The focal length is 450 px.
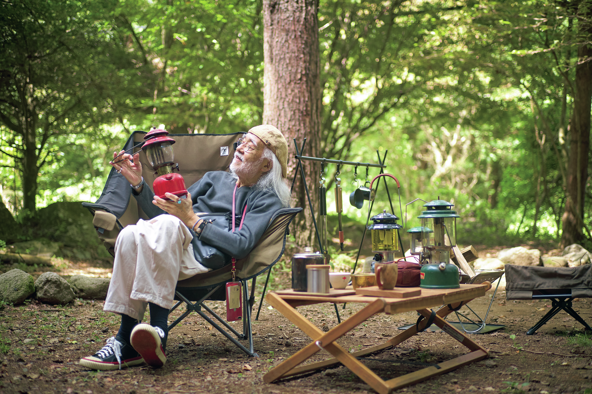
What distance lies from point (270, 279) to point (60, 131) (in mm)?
3797

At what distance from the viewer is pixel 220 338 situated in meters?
2.66

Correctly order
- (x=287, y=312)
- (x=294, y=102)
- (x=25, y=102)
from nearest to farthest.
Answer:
(x=287, y=312), (x=294, y=102), (x=25, y=102)

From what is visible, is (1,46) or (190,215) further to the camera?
(1,46)

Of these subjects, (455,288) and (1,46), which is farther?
(1,46)

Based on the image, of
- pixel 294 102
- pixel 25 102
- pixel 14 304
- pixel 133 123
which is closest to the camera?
pixel 14 304

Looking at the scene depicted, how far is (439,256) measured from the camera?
2.08 metres

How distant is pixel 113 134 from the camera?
747 cm

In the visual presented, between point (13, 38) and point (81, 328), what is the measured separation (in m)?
3.84

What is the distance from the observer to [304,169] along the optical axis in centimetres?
428

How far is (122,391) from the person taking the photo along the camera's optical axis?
166 centimetres

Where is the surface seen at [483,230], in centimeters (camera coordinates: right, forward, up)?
(360, 858, -64)

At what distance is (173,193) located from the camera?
217cm

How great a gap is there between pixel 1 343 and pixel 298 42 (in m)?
3.32

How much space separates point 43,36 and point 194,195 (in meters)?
3.97

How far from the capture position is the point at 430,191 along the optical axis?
1209 cm

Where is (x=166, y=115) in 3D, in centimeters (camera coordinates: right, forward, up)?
(-178, 615, 111)

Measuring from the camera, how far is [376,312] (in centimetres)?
152

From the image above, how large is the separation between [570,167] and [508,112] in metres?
2.06

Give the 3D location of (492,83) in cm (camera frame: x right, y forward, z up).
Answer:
(302, 687, 174)

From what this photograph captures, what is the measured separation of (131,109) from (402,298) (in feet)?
20.3

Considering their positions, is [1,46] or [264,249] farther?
[1,46]

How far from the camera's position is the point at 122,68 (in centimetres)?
677
